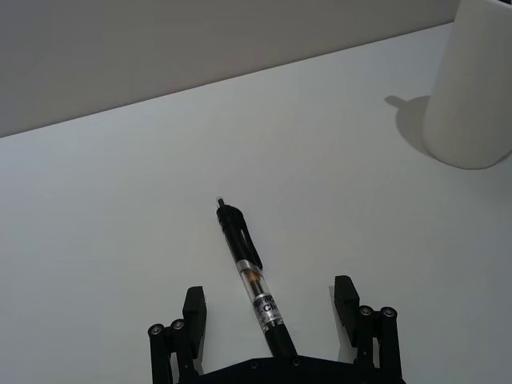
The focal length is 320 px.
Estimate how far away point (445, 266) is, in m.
0.190
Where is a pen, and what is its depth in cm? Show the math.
Position in the image: (248, 262)
Edges: (243, 282), (261, 274)
Apparent span = √((261 − 243)² + (282 − 274)²) = 20 px
Real span ≈ 1.1 cm
Distance = focal length × real span / apparent span = 320 × 1.1 / 20 = 17.6 cm
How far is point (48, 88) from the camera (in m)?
0.271
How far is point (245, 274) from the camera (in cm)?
18.0
